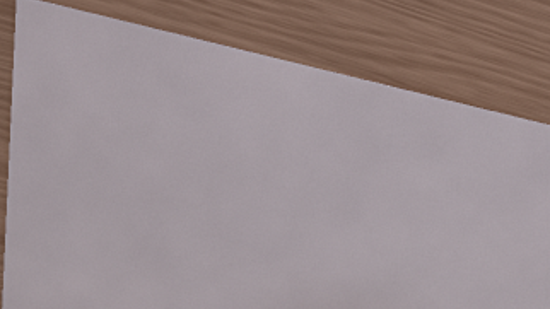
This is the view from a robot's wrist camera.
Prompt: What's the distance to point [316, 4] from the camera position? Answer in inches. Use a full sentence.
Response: Seen from the camera, point [316, 4] lies at a depth of 7.9 inches.

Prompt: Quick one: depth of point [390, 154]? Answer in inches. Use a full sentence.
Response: Seen from the camera, point [390, 154] lies at a depth of 8.2 inches.

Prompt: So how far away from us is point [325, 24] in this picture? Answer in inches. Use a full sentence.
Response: From the viewpoint of this photo, point [325, 24] is 7.9 inches away.

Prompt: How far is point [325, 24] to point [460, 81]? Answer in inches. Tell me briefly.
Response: Straight-line distance, point [325, 24] to point [460, 81]: 2.2 inches.

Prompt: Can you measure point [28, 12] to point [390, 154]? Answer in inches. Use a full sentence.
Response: Taking depth into account, point [28, 12] and point [390, 154] are 5.7 inches apart.

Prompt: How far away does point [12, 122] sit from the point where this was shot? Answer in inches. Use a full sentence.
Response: The range from the camera to point [12, 122] is 8.7 inches.

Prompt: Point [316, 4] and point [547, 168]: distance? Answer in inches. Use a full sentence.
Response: Taking depth into account, point [316, 4] and point [547, 168] are 4.4 inches apart.

